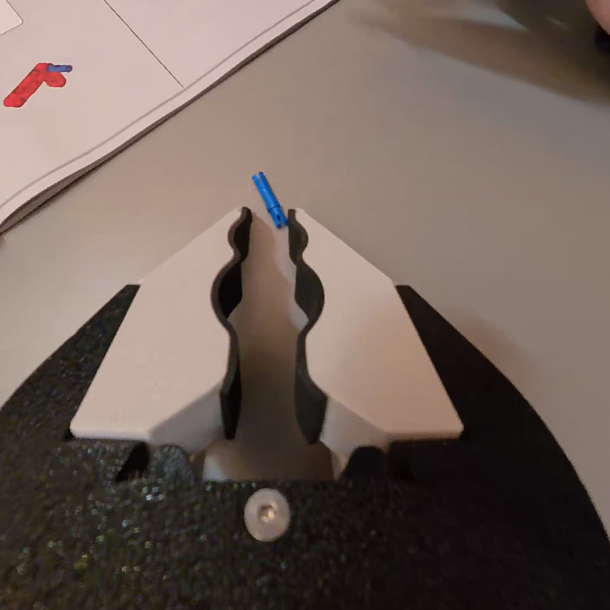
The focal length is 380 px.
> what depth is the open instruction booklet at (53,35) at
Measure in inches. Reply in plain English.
Seen from the camera, the open instruction booklet at (53,35) lies at a depth of 5.8 inches.
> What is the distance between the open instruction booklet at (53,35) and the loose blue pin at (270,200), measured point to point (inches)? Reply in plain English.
The straight-line distance between the open instruction booklet at (53,35) and the loose blue pin at (270,200) is 5.0 inches.
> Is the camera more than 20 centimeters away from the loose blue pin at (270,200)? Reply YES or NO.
NO
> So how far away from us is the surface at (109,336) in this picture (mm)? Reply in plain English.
In camera coordinates, the surface at (109,336) has a depth of 80 millimeters.
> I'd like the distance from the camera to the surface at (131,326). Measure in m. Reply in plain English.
The depth of the surface at (131,326) is 0.082 meters.
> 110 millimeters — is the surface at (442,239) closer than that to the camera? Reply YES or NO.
NO
